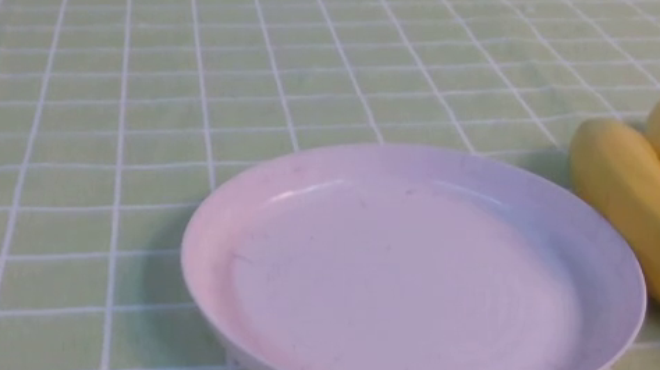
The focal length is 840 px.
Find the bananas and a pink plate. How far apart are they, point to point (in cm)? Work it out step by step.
Bananas: at (648, 199), depth ≈ 35.8 cm
Pink plate: at (412, 284), depth ≈ 36.5 cm
Gap across the image ≈ 10.4 cm
Depth gap = 36.5 - 35.8 = 0.7 cm
Distance = √(gap across the image² + depth gap²) = √(10.4² + 0.7²) = 10.4 cm
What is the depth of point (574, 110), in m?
0.512
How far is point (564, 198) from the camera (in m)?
0.390
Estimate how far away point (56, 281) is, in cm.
36.9
